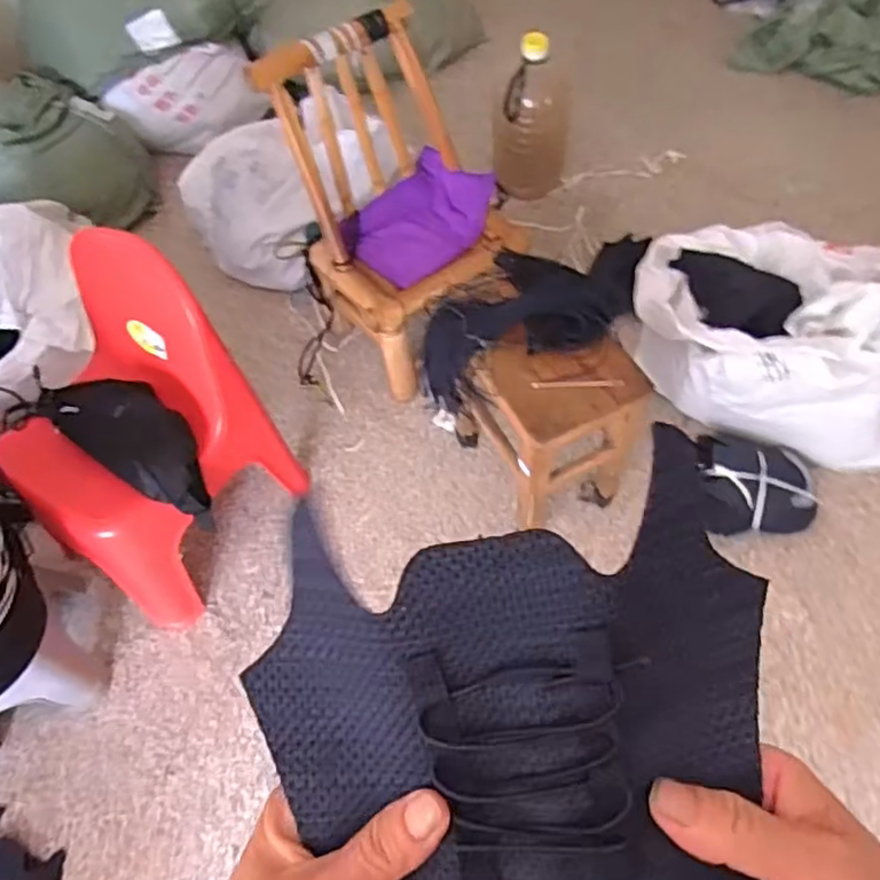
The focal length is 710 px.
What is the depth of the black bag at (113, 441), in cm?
117.6
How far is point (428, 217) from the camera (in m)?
1.438
